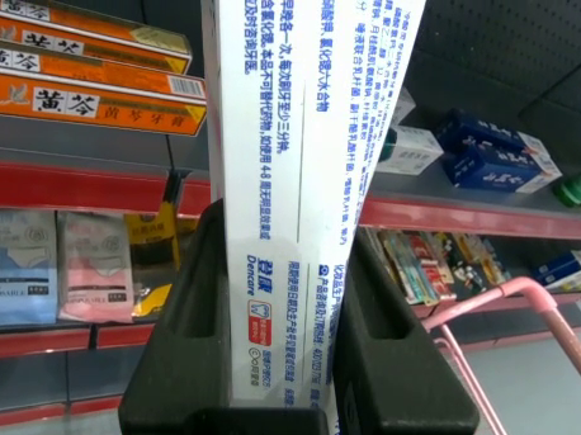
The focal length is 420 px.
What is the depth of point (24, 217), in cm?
69.7
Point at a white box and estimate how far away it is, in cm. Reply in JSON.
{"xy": [416, 150], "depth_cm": 52.1}
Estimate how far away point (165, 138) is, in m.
0.399
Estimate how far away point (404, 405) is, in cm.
6.5
